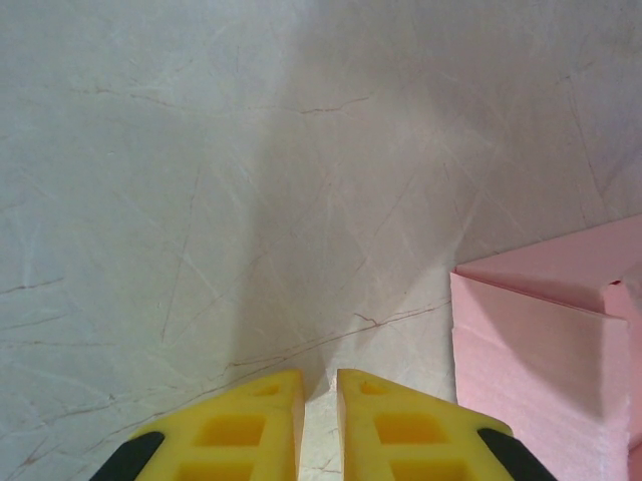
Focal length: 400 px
| distance from camera to the spot at pixel (316, 173) (mm) | 87 |
| the spot at pixel (237, 327) observed depth (mm) | 85 |
| closer one (the spot at pixel (499, 369), the spot at pixel (112, 255)) | spot at pixel (112, 255) |
| camera depth of the spot at pixel (309, 338) (mm) | 93 |
| distance camera to the spot at pixel (322, 146) (mm) | 86 |
| the spot at pixel (212, 40) observed depth (mm) | 74 |
| measured distance the spot at pixel (309, 338) to the spot at pixel (322, 146) (mm) | 44 |
| the spot at pixel (112, 255) / the spot at pixel (316, 173) distance (mm) | 44 |
